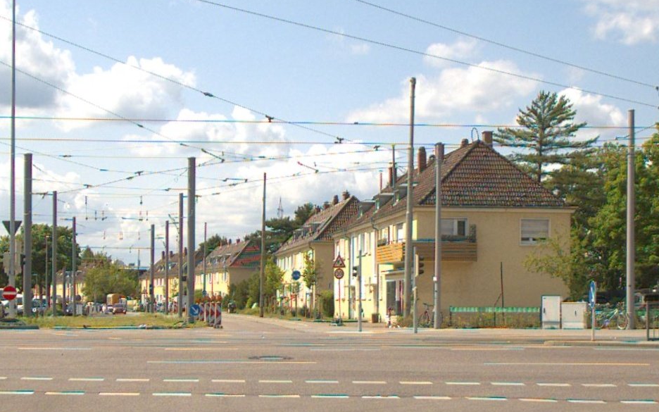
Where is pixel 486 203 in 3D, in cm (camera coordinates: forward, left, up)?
(6415, -880, 14)

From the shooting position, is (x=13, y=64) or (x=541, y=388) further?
(x=13, y=64)

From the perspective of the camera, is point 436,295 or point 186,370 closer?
point 186,370

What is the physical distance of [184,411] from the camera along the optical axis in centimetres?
1320

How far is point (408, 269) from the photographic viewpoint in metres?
58.1

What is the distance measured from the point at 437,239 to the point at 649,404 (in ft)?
127

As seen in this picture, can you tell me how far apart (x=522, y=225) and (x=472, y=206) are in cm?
322

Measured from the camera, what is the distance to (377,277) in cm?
7350

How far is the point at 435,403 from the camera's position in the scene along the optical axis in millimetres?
14390

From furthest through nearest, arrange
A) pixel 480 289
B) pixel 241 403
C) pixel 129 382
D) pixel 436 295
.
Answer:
pixel 480 289, pixel 436 295, pixel 129 382, pixel 241 403

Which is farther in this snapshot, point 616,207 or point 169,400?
point 616,207

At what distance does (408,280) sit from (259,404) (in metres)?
44.3

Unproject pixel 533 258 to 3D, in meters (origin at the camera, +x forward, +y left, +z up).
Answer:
(51.59, -9.20, -2.27)

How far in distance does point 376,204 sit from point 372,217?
5696mm

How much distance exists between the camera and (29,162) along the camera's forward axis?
196 ft

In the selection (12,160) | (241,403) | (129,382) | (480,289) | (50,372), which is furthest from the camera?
(480,289)

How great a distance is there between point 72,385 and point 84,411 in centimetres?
282

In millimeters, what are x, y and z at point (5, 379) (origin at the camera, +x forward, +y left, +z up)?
(16172, 4682, -2392)

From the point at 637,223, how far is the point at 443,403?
42373 millimetres

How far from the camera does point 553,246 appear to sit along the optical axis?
52303 millimetres

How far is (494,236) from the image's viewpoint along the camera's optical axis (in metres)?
64.1

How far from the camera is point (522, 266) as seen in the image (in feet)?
211

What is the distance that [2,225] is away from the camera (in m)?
49.0
